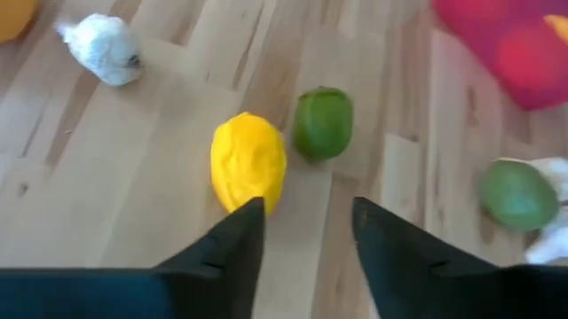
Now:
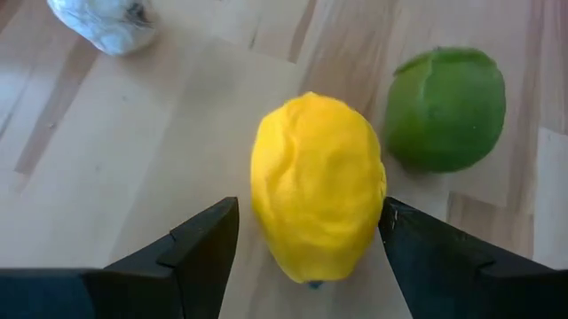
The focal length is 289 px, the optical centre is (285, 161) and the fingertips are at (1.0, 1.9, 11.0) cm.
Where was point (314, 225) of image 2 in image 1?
[246, 185]
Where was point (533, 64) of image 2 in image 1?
[383, 93]
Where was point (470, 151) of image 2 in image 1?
[336, 146]
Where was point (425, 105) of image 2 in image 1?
[309, 120]
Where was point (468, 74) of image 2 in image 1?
[332, 104]
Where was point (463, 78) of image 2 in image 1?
[329, 106]
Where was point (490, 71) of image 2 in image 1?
[344, 102]
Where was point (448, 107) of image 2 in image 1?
[321, 121]
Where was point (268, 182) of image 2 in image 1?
[221, 164]
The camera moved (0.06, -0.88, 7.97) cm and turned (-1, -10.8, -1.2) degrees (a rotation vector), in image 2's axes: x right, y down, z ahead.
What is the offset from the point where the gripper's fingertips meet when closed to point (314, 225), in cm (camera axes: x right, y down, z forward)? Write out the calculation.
Match in image 1: (246, 185)
Lens distortion: small
Without the rotation = (246, 185) rotated by (1, 10.8, 1.2) degrees = (300, 180)
Disparity in y = 180 - 225 = -45 px
Pixels from centre = 180 - 161 = 19 px
Depth = (focal length * move down - pixels from centre * move ahead) / disparity = (289 * (-0.88) - 19 * 7.97) / (-45) = (-254.32 - 151.43) / (-45) = -405.75 / (-45) = 9.0 cm
Right of the camera = (x - centre x) * depth / focal length = (314 - 285) * 9.0 / 289 = 0.9 cm
Down from the camera = (y - centre y) * depth / focal length = (225 - 161) * 9.0 / 289 = 2.0 cm
Offset = (right, down, depth) - fingertips = (0.9, 2.0, 9.0) - (1.0, 1.9, 11.0) = (-0.1, 0.1, -2.0) cm
Between the fingers? yes
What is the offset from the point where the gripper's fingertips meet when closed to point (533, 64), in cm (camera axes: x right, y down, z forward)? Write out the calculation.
Match in image 1: (383, 93)
Lens distortion: small
Without the rotation = (383, 93) rotated by (1, 10.8, 1.2) degrees = (451, 84)
Disparity in x = 451 - 533 = -82 px
Pixels from centre = 451 - 285 = 166 px
Depth = (focal length * move right - pixels from centre * move ahead) / disparity = (289 * 0.06 - 166 * 7.97) / (-82) = (17.34 - 1323.02) / (-82) = -1305.68 / (-82) = 15.9 cm
Right of the camera: about 13.9 cm
Down from the camera: about -5.5 cm
Offset = (right, down, depth) - fingertips = (13.9, -5.5, 15.9) - (1.0, 1.9, 11.0) = (12.9, -7.4, 4.9) cm
Between the fingers? no
